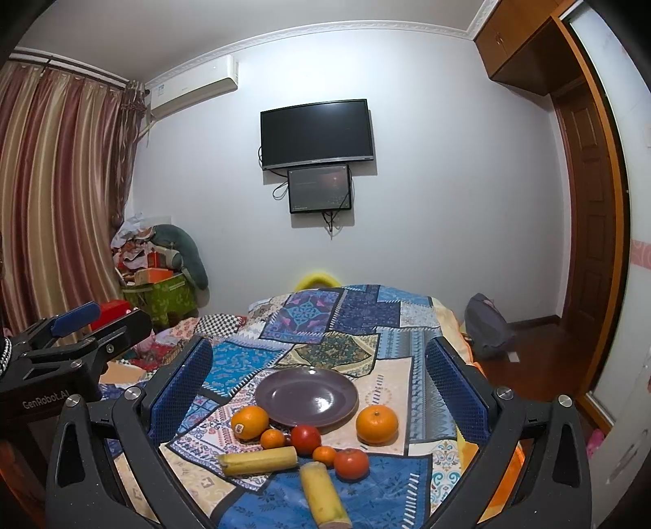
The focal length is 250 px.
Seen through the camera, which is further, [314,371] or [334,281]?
[334,281]

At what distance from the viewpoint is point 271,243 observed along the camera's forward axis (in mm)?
1709

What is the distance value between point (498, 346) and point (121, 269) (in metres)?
2.648

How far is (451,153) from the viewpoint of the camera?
1.394m

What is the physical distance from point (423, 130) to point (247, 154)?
1232 mm

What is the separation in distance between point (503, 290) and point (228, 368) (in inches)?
74.36

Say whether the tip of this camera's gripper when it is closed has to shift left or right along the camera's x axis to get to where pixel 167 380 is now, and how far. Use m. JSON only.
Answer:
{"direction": "left", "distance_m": 0.057}

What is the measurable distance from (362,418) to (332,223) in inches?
54.70

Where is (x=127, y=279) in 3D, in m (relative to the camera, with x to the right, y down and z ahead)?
(-1.367, 0.066, 1.427)

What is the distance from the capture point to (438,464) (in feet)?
0.790

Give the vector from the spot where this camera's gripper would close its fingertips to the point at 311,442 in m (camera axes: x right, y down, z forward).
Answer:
(-0.010, 0.211, 0.171)

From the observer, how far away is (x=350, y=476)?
24.2 centimetres

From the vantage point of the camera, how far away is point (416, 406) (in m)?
0.373

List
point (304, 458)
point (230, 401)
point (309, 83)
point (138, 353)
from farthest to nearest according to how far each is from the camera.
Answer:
1. point (309, 83)
2. point (138, 353)
3. point (230, 401)
4. point (304, 458)

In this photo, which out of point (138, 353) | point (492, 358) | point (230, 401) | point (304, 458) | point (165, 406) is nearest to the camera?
point (165, 406)

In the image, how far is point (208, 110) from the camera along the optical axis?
1.574m

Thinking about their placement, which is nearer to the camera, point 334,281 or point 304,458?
point 304,458

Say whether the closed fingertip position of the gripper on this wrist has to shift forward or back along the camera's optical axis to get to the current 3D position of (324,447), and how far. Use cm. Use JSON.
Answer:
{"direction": "forward", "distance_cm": 16.5}

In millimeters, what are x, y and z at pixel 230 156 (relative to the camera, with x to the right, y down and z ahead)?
(-635, -828, 1625)

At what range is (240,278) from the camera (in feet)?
5.885

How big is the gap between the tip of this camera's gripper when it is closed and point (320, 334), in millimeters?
616

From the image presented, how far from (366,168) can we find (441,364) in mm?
1600

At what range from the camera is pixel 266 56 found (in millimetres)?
1409

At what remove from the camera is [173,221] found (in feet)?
5.874

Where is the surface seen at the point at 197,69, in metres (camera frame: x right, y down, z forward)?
(-0.970, -1.612, 1.363)

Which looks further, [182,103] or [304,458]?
[182,103]

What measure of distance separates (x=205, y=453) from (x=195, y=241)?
1782 mm
